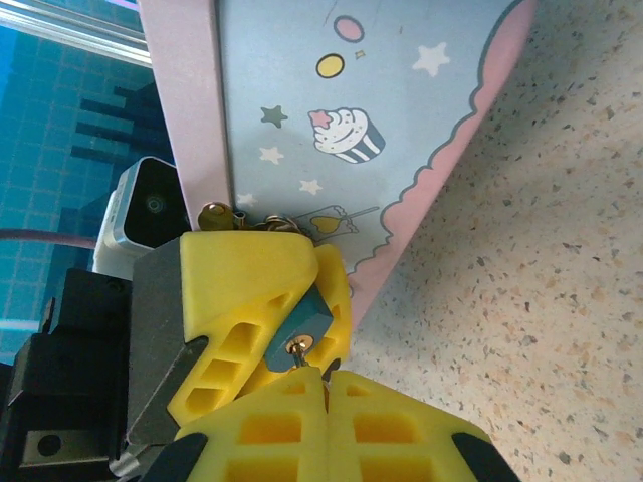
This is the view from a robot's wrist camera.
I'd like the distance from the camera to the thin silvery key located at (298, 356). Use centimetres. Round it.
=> 11
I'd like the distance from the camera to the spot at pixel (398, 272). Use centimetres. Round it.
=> 22
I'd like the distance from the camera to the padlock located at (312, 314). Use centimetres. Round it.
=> 11
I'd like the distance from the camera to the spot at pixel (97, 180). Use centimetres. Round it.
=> 67
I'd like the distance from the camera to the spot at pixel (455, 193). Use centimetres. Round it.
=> 19
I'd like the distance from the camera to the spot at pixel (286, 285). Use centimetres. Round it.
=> 10
